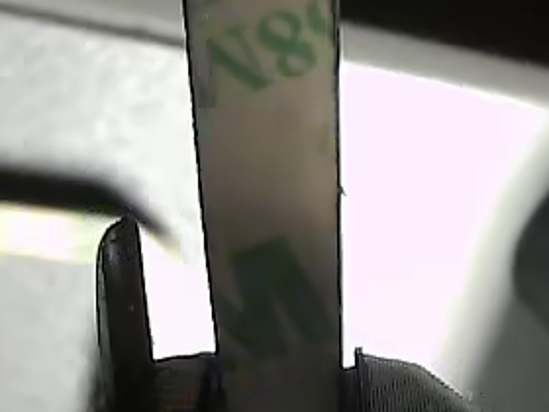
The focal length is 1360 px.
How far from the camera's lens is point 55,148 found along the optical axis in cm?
28.1

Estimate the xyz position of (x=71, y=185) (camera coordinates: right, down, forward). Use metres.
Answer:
(-0.043, -0.004, 0.286)

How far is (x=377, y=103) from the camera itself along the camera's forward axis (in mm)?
302

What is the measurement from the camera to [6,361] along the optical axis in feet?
0.985

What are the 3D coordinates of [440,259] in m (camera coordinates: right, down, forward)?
(0.040, 0.013, 0.328)

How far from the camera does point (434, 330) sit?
1.105ft

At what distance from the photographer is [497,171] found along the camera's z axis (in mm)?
322

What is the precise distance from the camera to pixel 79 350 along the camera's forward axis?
1.000 feet

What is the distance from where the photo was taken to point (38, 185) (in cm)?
28.3

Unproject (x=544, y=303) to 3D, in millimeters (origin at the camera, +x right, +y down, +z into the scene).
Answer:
(65, 24, 325)

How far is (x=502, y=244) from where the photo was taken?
33.2cm

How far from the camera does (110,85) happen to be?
0.279m
